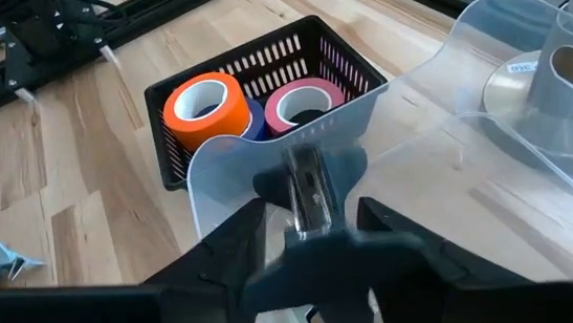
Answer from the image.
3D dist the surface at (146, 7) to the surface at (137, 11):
1.2cm
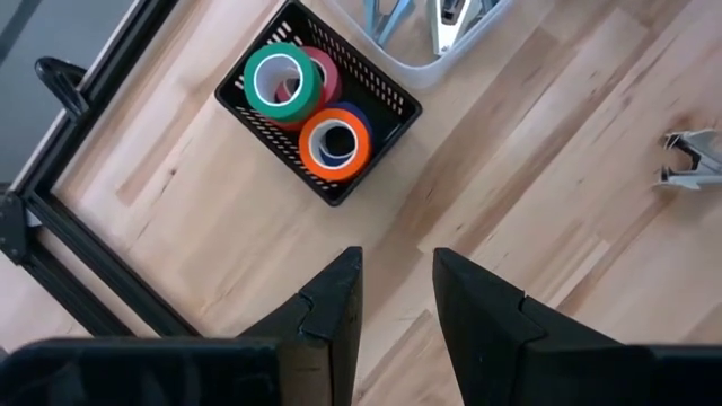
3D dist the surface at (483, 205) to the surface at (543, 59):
14.5cm
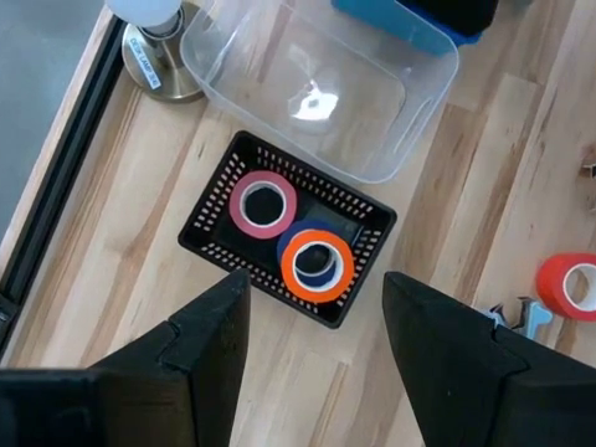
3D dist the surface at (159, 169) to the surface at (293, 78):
16.2cm
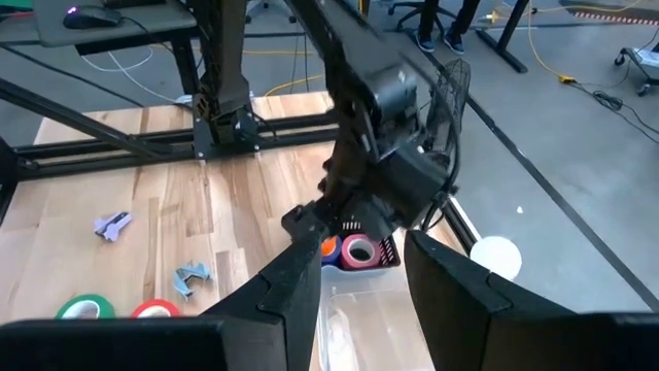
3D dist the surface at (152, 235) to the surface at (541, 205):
190.2cm
